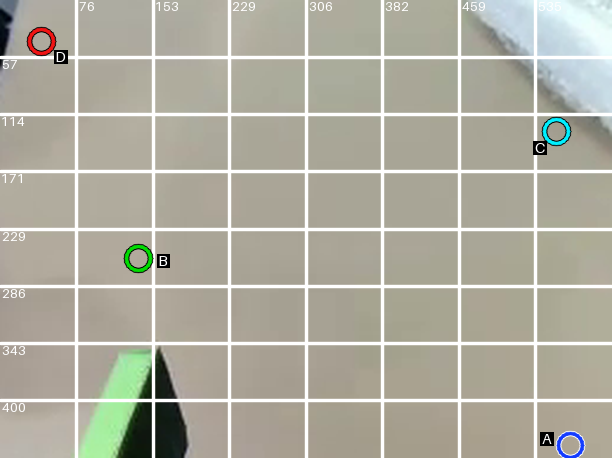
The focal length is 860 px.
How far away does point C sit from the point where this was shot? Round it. I'd say 0.48 meters.
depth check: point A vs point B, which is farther It would be point B.
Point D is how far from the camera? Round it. Point D sits about 0.59 meters away.
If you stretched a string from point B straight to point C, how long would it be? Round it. Looks like 0.26 meters.
